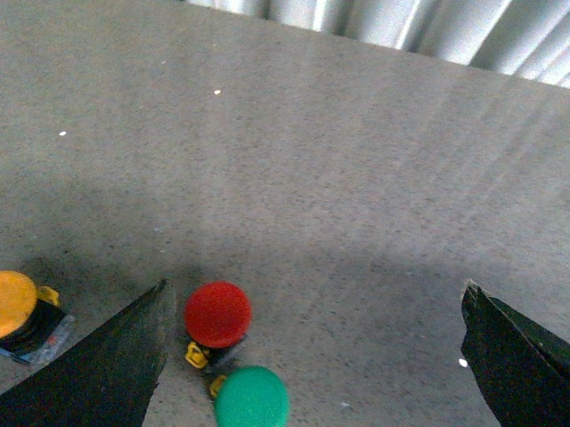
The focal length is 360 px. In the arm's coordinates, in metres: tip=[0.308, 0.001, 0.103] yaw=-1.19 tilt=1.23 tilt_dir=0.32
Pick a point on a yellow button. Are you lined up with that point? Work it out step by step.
Yellow button: at (17, 302)
Where the gripper would land if it went straight down: (270, 370)
Gap right in the picture ≈ -0.129 m
Gap up in the picture ≈ 0.033 m
Picture right, in the arm's axes = (cos(yaw), sin(yaw)) = (cos(-1.19), sin(-1.19)) = (0.372, -0.928)
Picture up, in the arm's axes = (-sin(yaw), cos(yaw)) = (0.928, 0.372)
Move = gap right × picture right + gap up × picture up = -0.129 × (0.372, -0.928) + 0.033 × (0.928, 0.372) = (-0.017, 0.132) m
Goal = tip + move = (0.308, 0.001) + (-0.017, 0.132) = (0.291, 0.133) m
Distance to move = √((-0.017)² + 0.132²) = 0.133 m
Lined up (within 0.02 m)? 0.133 ≥ 0.02, so no
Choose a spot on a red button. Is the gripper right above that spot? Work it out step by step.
Red button: at (217, 313)
Where the gripper would land if it went straight down: (270, 370)
Gap right in the picture ≈ -0.026 m
Gap up in the picture ≈ 0.036 m
Picture right, in the arm's axes = (cos(yaw), sin(yaw)) = (cos(-1.19), sin(-1.19)) = (0.372, -0.928)
Picture up, in the arm's axes = (-sin(yaw), cos(yaw)) = (0.928, 0.372)
Move = gap right × picture right + gap up × picture up = -0.026 × (0.372, -0.928) + 0.036 × (0.928, 0.372) = (0.024, 0.038) m
Goal = tip + move = (0.308, 0.001) + (0.024, 0.038) = (0.332, 0.039) m
Distance to move = √(0.024² + 0.038²) = 0.045 m
Lined up (within 0.02 m)? 0.045 ≥ 0.02, so no
